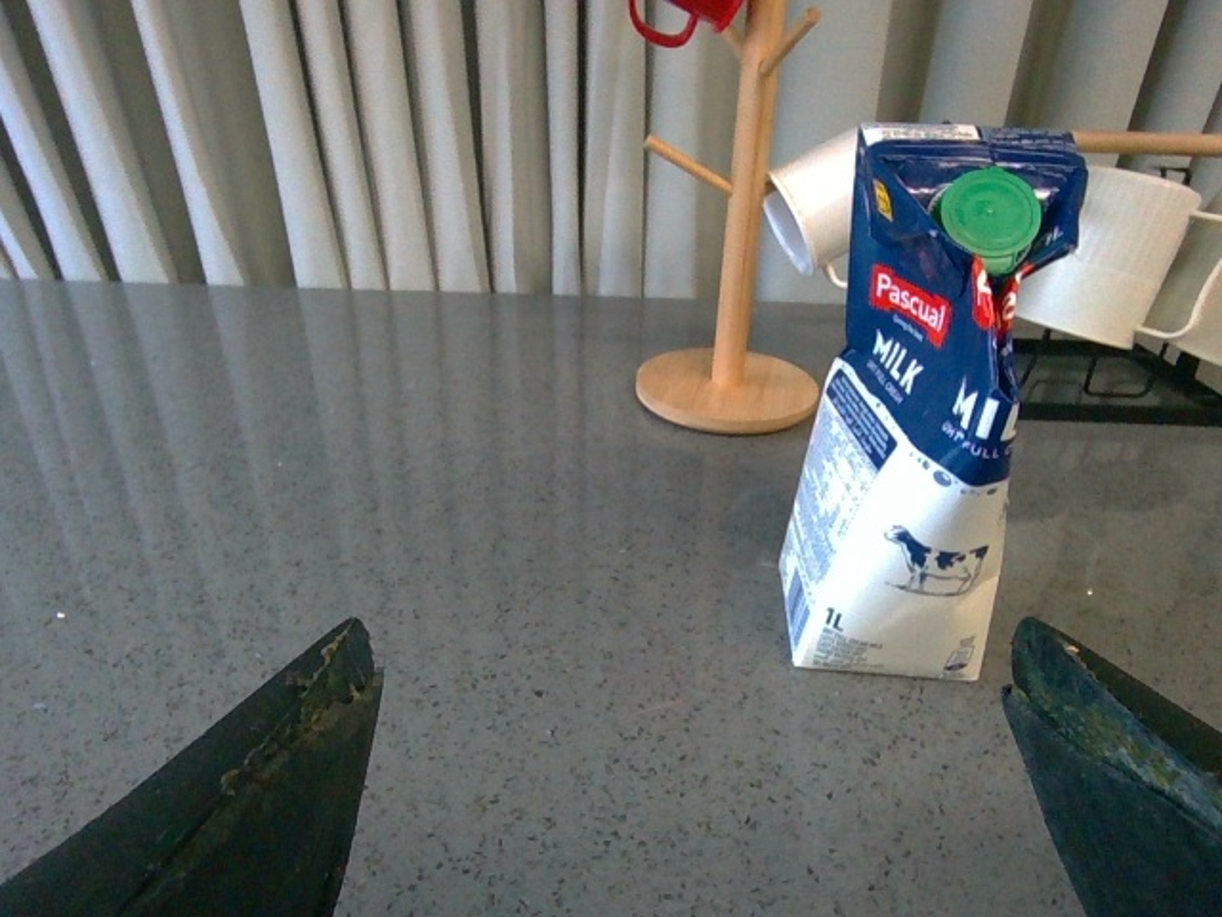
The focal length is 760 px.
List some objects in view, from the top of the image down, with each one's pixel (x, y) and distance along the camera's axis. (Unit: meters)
white curtain: [337, 144], 0.667 m
white mug: [808, 203], 0.448 m
white mug: [1133, 226], 0.446 m
black metal rack: [1060, 379], 0.569 m
wooden mug tree: [724, 386], 0.526 m
blue white milk carton: [890, 562], 0.265 m

